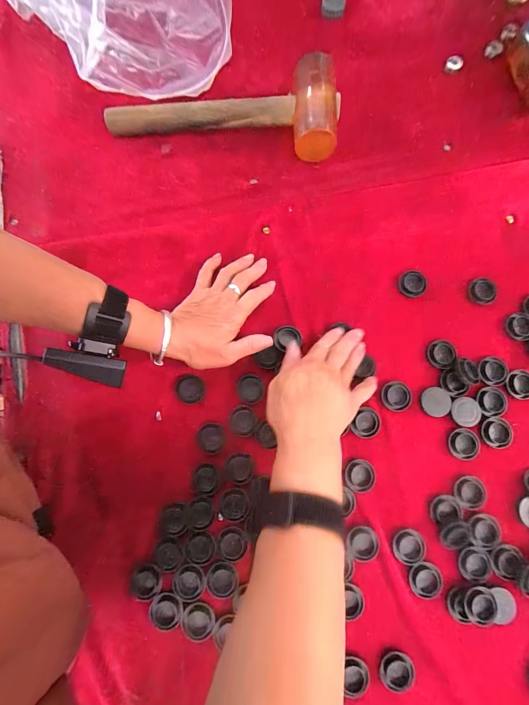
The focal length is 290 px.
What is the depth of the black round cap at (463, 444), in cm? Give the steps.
Edges: (447, 444), (480, 444)
Physical span ≈ 3.6 cm
Span in the image = 480 - 447 = 33 px
Depth = focal length * physical span / span in the image = 290 * 3.6 / 33 = 31.6 cm
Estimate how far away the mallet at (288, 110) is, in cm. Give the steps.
Edges: (109, 132), (335, 72)
Physical span ≈ 29.0 cm
Span in the image = sqrt((335 - 109)^2 + (132 - 72)^2) = 234 px
Depth = focal length * physical span / span in the image = 290 * 29.0 / 234 = 35.9 cm
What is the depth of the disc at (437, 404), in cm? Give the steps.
Edges: (420, 402), (451, 402)
Physical span ≈ 3.6 cm
Span in the image = 451 - 420 = 31 px
Depth = focal length * physical span / span in the image = 290 * 3.6 / 31 = 33.7 cm
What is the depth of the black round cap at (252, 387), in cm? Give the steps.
Edges: (250, 373), (250, 404)
Physical span ≈ 3.5 cm
Span in the image = 404 - 373 = 31 px
Depth = focal length * physical span / span in the image = 290 * 3.5 / 31 = 32.7 cm
